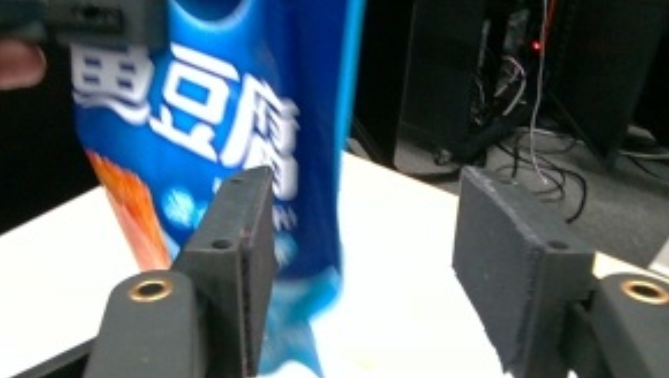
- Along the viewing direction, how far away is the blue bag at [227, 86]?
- 6.9 inches
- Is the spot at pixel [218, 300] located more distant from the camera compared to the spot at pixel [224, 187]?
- no
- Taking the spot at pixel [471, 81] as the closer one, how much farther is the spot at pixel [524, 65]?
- 10.3 inches
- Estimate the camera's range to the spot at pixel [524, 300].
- 3.0 inches
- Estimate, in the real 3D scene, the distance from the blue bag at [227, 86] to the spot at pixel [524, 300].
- 5.1 inches
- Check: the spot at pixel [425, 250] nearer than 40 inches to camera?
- yes
